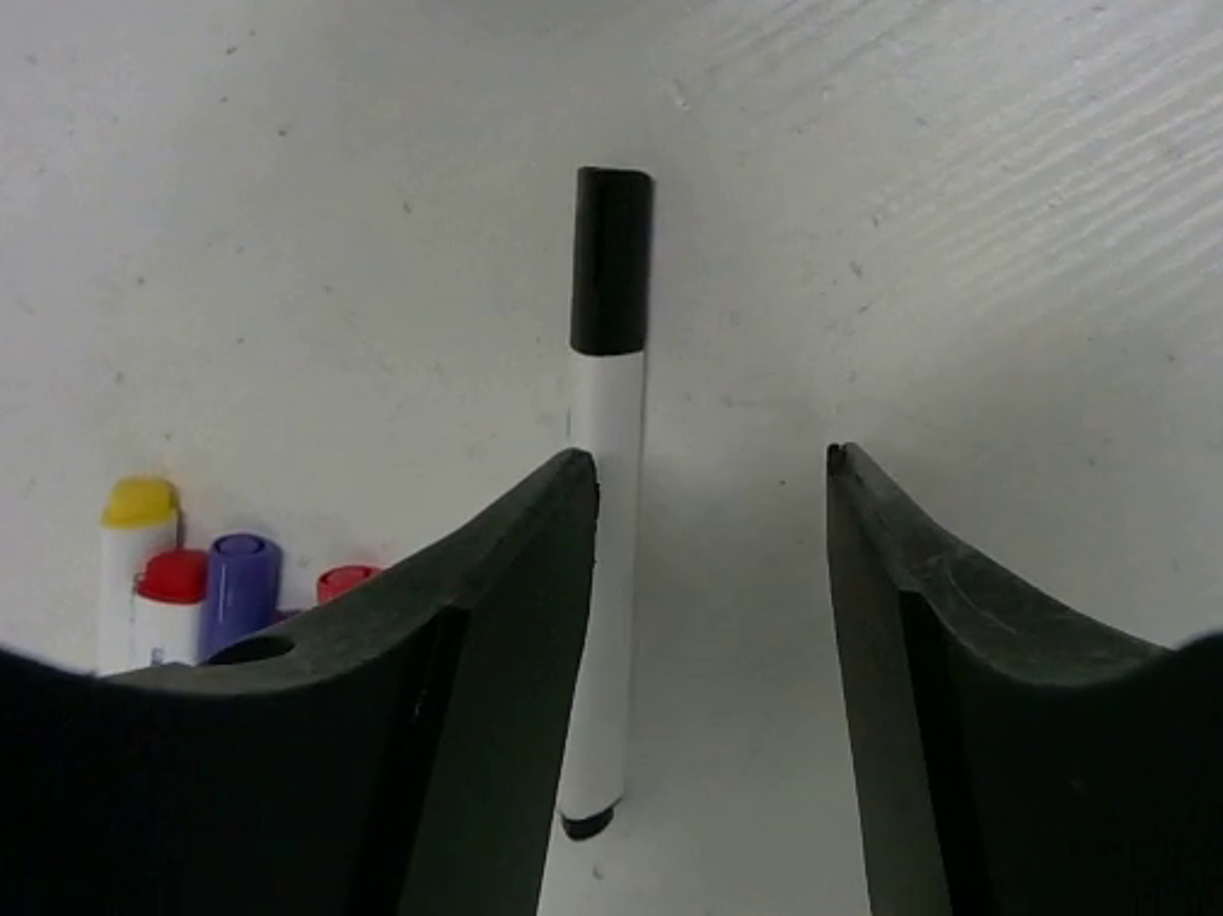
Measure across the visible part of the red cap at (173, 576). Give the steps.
Physical size: about 1.2 cm
Edges: (141, 576), (204, 576)
Size in the image = 204 - 141 = 63 px
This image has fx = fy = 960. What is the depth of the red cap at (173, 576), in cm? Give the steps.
Depth = focal length * physical size / size in the image = 960 * 1.2 / 63 = 18.3 cm
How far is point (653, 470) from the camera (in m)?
0.170
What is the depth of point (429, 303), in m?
0.173
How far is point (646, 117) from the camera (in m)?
0.159
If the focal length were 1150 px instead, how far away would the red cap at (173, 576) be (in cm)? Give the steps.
Depth = focal length * physical size / size in the image = 1150 * 1.2 / 63 = 21.9 cm
